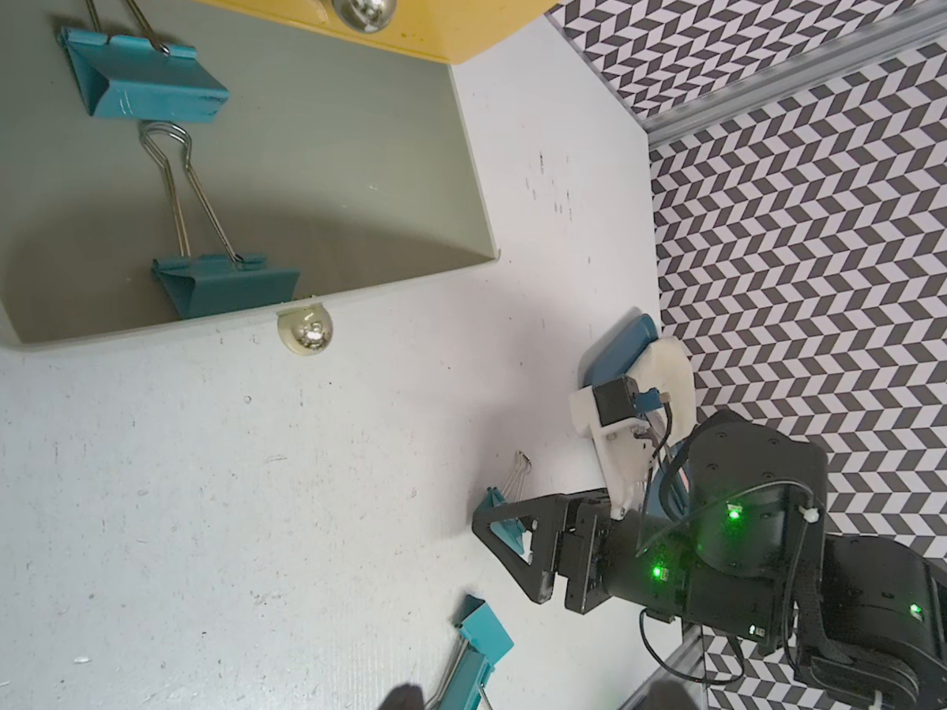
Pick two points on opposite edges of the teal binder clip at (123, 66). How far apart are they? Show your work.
True size ≈ 4.5 cm
Endpoints: (87, 107), (155, 32)
Size in pixels = √((155 - 87)² + (107 - 32)²) = 101 px
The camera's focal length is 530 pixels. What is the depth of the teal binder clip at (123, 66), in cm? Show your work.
Distance from the camera = focal length · true size / size in pixels = 530 · 4.5 / 101 = 23.6 cm
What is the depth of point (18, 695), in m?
0.20
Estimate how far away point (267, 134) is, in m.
0.27
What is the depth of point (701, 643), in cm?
81.7
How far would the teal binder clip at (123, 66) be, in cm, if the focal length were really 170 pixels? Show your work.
Distance from the camera = focal length · true size / size in pixels = 170 · 4.5 / 101 = 7.6 cm
